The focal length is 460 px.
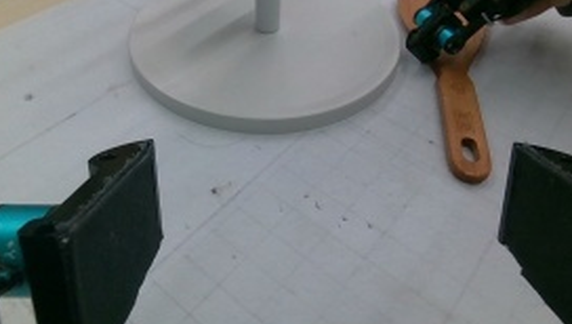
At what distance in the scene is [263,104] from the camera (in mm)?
297

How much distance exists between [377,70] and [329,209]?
0.398ft

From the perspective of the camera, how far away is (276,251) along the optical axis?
0.239 m

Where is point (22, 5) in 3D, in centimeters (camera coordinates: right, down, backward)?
(-23.0, -13.6, -39.0)

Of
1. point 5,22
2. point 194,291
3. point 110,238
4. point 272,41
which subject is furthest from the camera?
point 5,22

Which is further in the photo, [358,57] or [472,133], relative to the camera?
[358,57]

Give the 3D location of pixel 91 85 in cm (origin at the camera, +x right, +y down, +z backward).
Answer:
(-13.6, -5.4, -31.8)

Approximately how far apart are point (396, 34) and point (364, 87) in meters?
0.071

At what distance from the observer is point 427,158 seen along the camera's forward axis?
0.933ft

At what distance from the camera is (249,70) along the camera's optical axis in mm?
319

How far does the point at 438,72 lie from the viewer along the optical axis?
1.090 ft

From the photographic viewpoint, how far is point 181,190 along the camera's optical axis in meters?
0.262

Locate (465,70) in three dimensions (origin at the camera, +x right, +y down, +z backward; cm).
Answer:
(13.2, -6.7, -33.2)

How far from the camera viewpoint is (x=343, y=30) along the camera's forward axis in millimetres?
355

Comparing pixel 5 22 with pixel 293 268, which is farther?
pixel 5 22

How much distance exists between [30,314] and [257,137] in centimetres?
15.4

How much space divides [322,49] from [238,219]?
15.4cm

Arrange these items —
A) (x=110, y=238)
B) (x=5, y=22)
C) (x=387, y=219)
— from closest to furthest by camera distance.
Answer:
(x=110, y=238), (x=387, y=219), (x=5, y=22)

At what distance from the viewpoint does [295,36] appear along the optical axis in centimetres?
34.7

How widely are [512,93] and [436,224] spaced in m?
0.140

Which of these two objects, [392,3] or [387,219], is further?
[392,3]

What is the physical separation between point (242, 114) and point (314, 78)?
6.1 cm

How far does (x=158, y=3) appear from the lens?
372 mm
